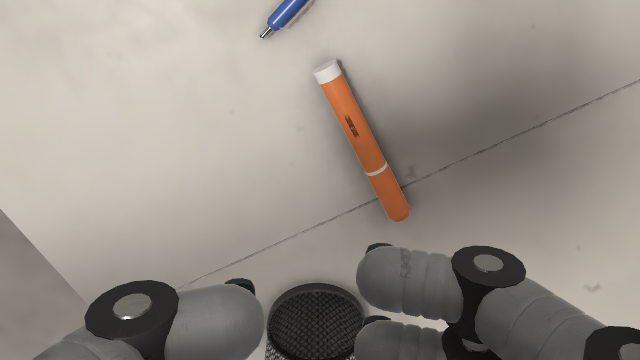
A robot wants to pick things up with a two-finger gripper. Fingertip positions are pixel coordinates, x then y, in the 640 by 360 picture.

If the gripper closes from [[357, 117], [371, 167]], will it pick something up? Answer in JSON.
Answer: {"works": false, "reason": "too_narrow"}

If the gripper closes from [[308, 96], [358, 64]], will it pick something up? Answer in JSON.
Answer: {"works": false, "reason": "off_balance"}

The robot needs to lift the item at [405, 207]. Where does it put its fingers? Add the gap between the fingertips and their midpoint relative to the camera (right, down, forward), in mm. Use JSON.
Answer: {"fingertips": [[339, 155], [390, 131]], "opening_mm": 39, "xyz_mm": [31, -25, 342]}

